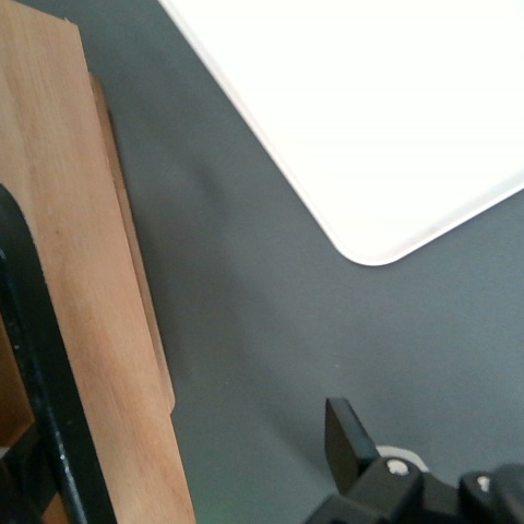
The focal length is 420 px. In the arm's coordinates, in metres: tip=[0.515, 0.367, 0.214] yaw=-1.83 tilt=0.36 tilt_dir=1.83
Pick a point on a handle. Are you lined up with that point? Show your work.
Handle: pixel (33, 317)
Spot straight below the gripper: (296, 245)
Error right in the picture ≈ -0.029 m
Error up in the picture ≈ 0.051 m (measured in the arm's xy plane; from this camera angle, the point appears below the landing spot)
Picture right, in the arm's axes = (cos(yaw), sin(yaw)) = (cos(-1.83), sin(-1.83)) = (-0.256, -0.967)
Picture up, in the arm's axes = (-sin(yaw), cos(yaw)) = (0.967, -0.256)
Move = error right × picture right + error up × picture up = -0.029 × (-0.256, -0.967) + 0.051 × (0.967, -0.256) = (0.057, 0.015) m
Goal = tip + move = (0.515, 0.367) + (0.057, 0.015) = (0.572, 0.382) m
Distance to move = √(0.057² + 0.015²) = 0.059 m
Lined up (within 0.02 m)? 0.059 ≥ 0.02, so no
